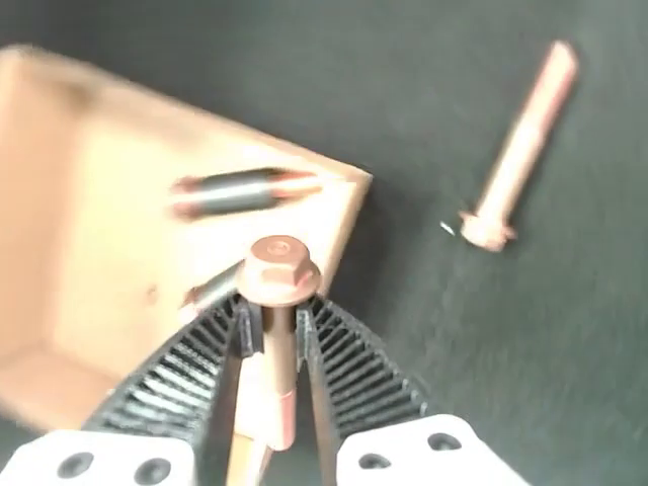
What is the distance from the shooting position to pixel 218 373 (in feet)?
0.306

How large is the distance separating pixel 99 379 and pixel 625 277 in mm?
250

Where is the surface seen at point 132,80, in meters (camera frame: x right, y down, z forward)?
(-0.090, -0.077, 0.216)

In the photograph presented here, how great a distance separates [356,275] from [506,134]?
3.26 inches

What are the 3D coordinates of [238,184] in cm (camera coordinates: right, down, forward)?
(-3.9, -2.7, 20.8)

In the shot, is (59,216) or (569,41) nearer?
(569,41)

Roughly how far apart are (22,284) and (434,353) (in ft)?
0.676

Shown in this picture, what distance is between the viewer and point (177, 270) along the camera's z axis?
230 mm

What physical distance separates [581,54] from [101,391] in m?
0.262

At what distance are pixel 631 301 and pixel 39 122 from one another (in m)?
0.252

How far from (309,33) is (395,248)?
0.310ft

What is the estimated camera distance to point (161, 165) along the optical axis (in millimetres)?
219

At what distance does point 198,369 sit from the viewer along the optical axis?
0.309 feet

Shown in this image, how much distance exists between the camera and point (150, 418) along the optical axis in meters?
0.081

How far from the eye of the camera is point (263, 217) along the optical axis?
20.9cm

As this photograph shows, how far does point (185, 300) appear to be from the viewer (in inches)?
9.05

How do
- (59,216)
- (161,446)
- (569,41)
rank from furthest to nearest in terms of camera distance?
1. (59,216)
2. (569,41)
3. (161,446)

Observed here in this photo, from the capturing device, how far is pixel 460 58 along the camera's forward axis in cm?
17.0

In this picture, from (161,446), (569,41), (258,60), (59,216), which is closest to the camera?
(161,446)

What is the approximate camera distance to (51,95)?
0.200m

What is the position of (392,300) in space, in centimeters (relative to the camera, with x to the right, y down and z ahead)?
(3.0, 2.5, 19.9)

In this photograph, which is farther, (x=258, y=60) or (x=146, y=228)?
(x=146, y=228)
